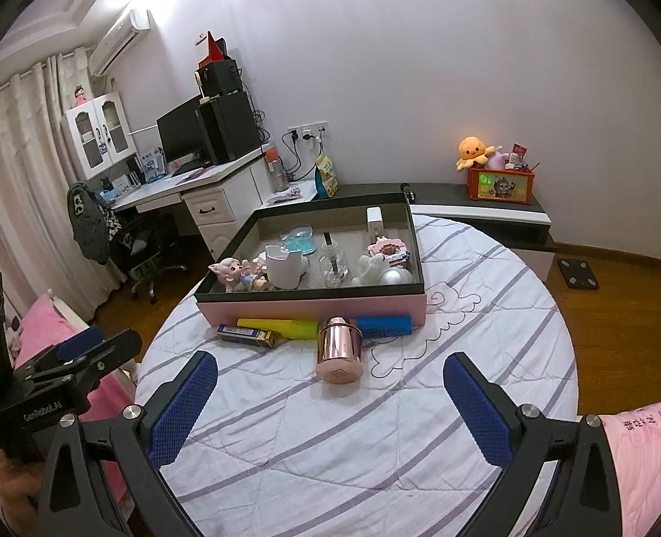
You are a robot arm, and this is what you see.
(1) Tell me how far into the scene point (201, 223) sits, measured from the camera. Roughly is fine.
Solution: It's 136 centimeters away.
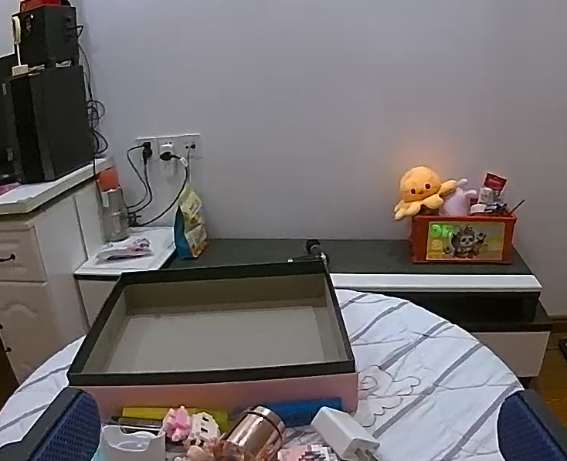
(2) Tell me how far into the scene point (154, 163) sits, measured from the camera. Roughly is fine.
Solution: It's 172 centimeters away.
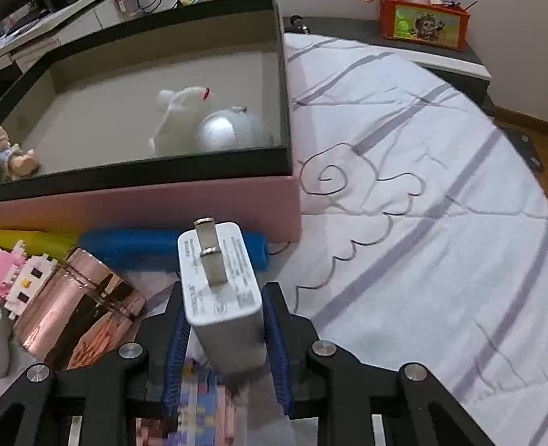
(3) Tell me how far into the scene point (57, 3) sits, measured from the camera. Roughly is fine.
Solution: It's 79 centimeters away.
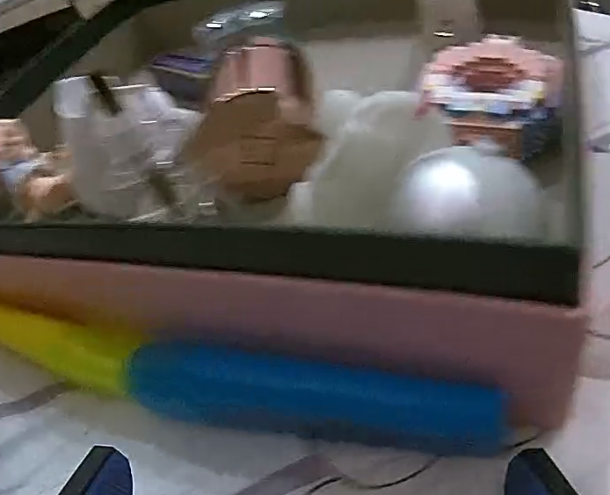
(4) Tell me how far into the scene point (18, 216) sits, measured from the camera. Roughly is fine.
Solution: It's 24 centimeters away.
